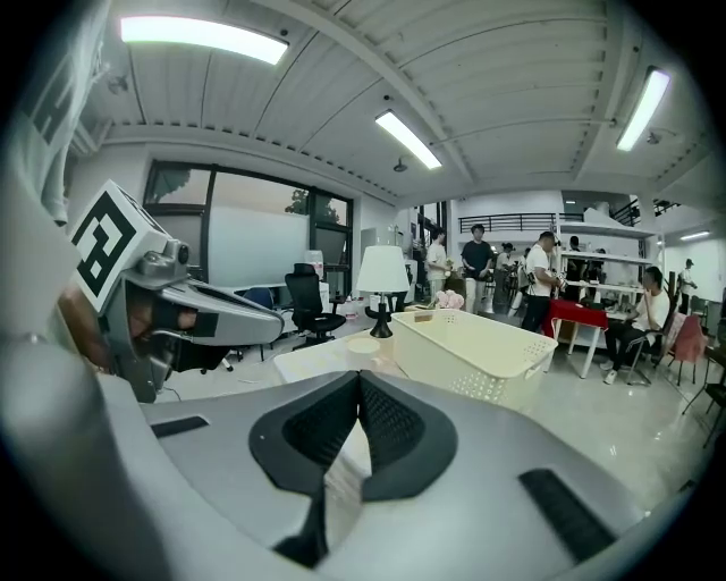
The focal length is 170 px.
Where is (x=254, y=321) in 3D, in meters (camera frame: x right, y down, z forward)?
(-0.087, 0.027, 0.123)

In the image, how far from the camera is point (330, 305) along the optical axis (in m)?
2.548

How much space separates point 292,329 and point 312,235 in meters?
1.701

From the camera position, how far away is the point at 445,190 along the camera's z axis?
3156mm

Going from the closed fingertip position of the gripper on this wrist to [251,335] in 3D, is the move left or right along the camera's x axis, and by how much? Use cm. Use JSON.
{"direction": "left", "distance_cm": 8.4}

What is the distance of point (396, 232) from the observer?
350.6cm

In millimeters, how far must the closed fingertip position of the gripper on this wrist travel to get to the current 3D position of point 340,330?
2726

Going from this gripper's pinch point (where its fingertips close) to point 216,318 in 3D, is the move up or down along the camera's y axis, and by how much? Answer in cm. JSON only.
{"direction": "up", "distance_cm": 3.2}

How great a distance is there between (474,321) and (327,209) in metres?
3.387

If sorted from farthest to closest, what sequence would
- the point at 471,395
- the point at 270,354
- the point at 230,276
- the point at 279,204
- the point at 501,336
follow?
the point at 279,204
the point at 230,276
the point at 270,354
the point at 501,336
the point at 471,395

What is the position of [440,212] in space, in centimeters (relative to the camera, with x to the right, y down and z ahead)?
(272.1, -266.0, 542.8)

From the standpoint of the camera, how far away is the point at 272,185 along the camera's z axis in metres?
2.423

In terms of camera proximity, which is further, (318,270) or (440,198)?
(440,198)

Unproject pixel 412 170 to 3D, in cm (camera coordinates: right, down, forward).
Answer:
(90.7, -217.1, 273.2)

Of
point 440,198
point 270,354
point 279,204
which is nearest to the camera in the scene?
point 270,354

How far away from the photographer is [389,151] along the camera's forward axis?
221.7 cm

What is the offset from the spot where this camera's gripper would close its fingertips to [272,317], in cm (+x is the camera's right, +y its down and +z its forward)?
(-7.2, -2.8, 3.2)

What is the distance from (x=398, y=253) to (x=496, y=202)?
5.581 meters

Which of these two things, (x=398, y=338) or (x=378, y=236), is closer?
(x=398, y=338)

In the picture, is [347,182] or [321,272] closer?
[321,272]

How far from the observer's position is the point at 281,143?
1929mm

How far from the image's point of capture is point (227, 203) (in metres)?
1.987

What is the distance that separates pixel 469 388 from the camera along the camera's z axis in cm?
22.2

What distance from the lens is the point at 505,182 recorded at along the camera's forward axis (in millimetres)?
2268

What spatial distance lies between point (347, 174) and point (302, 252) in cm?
173.7

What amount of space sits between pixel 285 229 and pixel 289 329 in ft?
5.424

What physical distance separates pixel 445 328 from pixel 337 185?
325.8 centimetres
